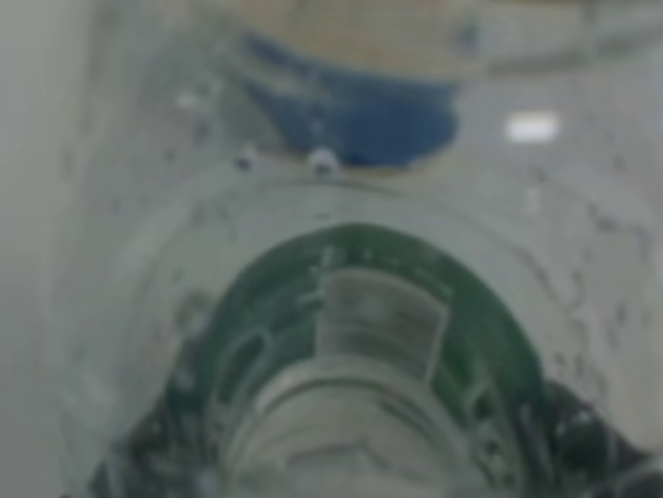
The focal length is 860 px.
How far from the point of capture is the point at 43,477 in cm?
20.0

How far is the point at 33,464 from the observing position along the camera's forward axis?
0.20 metres

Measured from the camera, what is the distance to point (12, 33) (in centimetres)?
28.5

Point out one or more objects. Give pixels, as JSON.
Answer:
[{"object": "bottle", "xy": [372, 336]}]

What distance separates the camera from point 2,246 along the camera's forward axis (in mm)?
238
